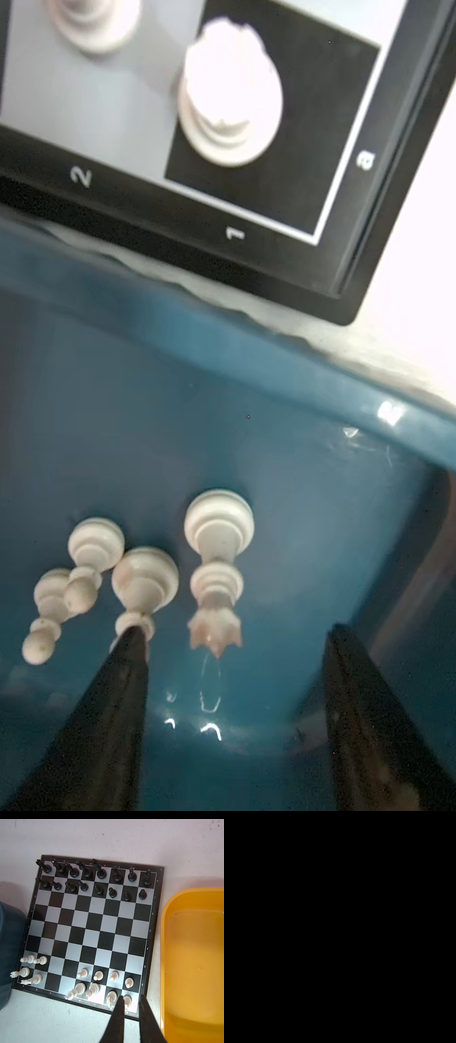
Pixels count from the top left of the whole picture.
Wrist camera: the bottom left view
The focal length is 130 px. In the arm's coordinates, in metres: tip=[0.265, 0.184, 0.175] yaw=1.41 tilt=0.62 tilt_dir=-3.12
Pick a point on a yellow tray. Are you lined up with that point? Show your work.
Yellow tray: pixel (219, 954)
Where the gripper would land if lowered straight down: (138, 970)
Error right in the image ≈ 0.154 m
Error up in the image ≈ 0.027 m
Image right, in the arm's axes = (cos(yaw), sin(yaw)) = (cos(1.41), sin(1.41)) = (0.160, 0.987)
Image up, in the arm's axes = (-sin(yaw), cos(yaw)) = (-0.987, 0.160)
Move = error right * image right + error up * image up = 0.154 * (0.160, 0.987) + 0.027 * (-0.987, 0.160) = (-0.002, 0.156) m
Target = tip + move = (0.265, 0.184) + (-0.002, 0.156) = (0.263, 0.340) m
Length of the move = sqrt((-0.002)^2 + 0.156^2) = 0.156 m
Lined up (within 0.02 m)? 0.156 >= 0.02, so no
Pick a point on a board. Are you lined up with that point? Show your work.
Board: pixel (91, 927)
Where the gripper would land if lowered straight down: (138, 970)
Error right in the image ≈ -0.096 m
Error up in the image ≈ 0.079 m
Image right, in the arm's axes = (cos(yaw), sin(yaw)) = (cos(1.41), sin(1.41)) = (0.160, 0.987)
Image up, in the arm's axes = (-sin(yaw), cos(yaw)) = (-0.987, 0.160)
Move = error right * image right + error up * image up = -0.096 * (0.160, 0.987) + 0.079 * (-0.987, 0.160) = (-0.093, -0.082) m
Target = tip + move = (0.265, 0.184) + (-0.093, -0.082) = (0.172, 0.102) m
Length of the move = sqrt((-0.093)^2 + (-0.082)^2) = 0.124 m
Lined up (within 0.02 m)? 0.124 >= 0.02, so no
